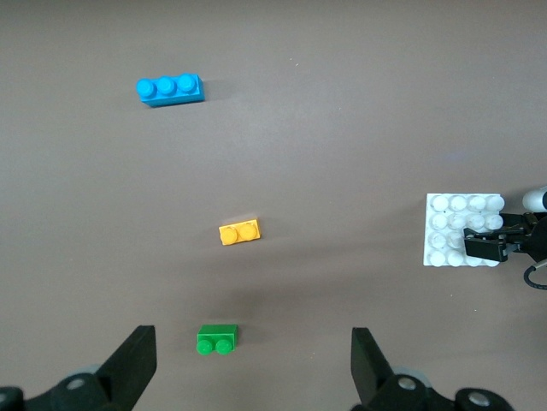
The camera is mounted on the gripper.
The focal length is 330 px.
[request] If this photo were mirrored side-to-side, on which side of centre would the blue three-stud brick at pixel (166, 90) be: left or right?
[reply] right
[request] Moving the blue three-stud brick at pixel (166, 90) away from the photo's centre by pulling: which side is the puller on, right or left?
[reply] left
[request] Suppose a haze effect is added that grows stronger toward the bottom of the picture; which of the green two-stud brick at pixel (219, 338) or the yellow block at pixel (242, 231) looks hazier?
[reply] the green two-stud brick
[request] Which of the yellow block at pixel (242, 231) or the blue three-stud brick at pixel (166, 90) survives longer if the picture is cropped downward from its top?
[reply] the yellow block
